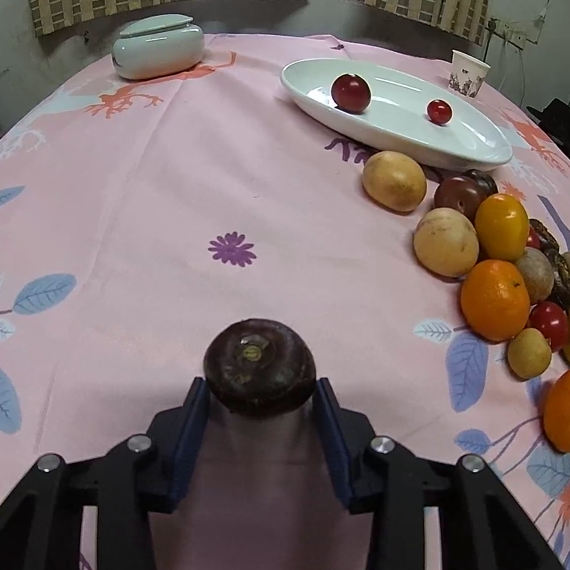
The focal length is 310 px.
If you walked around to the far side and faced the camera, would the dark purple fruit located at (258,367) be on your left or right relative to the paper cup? Right.
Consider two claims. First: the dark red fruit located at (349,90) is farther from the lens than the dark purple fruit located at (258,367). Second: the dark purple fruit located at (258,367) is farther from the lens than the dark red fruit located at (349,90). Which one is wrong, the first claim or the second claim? The second claim.
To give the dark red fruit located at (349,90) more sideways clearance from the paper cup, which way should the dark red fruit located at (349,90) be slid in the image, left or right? Left.
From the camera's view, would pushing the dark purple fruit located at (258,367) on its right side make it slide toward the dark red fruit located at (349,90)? No.
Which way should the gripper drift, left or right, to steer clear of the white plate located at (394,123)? Left.
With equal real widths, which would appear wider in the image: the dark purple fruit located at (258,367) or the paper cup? The dark purple fruit.
